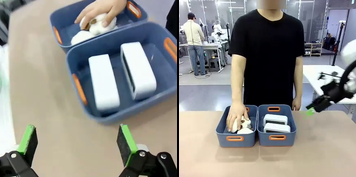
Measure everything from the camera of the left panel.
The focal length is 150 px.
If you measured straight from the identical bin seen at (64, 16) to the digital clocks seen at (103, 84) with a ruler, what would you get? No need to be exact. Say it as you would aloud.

Thirty-two centimetres.

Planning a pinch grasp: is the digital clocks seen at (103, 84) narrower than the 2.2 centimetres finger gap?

No.

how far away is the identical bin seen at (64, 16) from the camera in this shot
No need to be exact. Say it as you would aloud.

Forty-seven centimetres.

